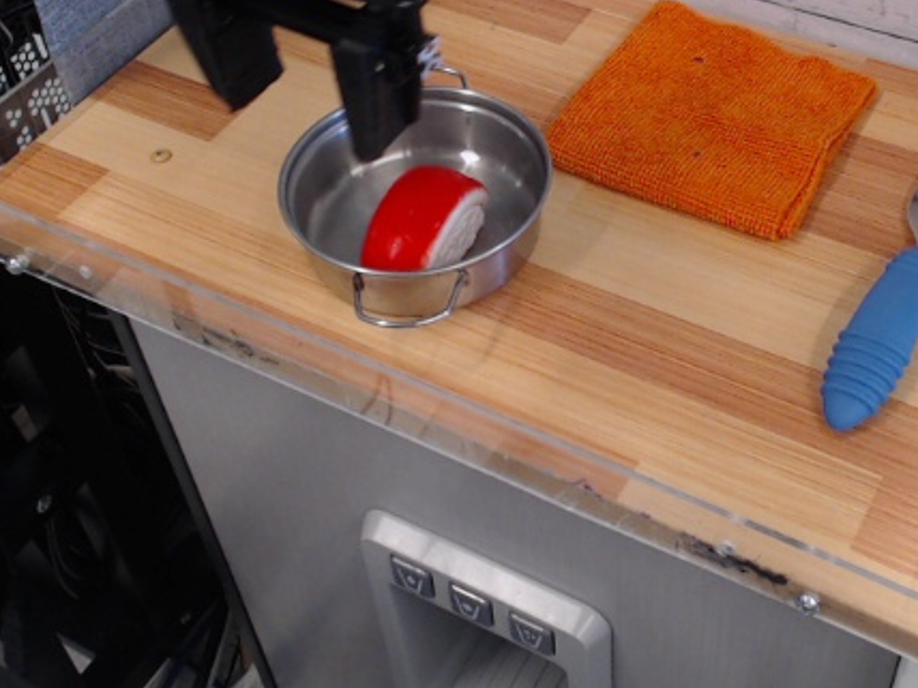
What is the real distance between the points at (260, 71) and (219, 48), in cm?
2.4
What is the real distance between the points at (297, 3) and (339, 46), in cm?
2.8
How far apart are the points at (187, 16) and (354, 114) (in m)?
0.063
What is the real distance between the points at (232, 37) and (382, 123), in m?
0.064
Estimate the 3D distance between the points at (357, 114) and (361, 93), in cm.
1.1
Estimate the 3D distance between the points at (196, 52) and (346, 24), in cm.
6.3
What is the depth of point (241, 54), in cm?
42.3
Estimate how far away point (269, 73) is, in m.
0.439
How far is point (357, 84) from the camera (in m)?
0.379
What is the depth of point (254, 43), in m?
0.426
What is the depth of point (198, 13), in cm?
39.8
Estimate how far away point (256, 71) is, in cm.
43.3
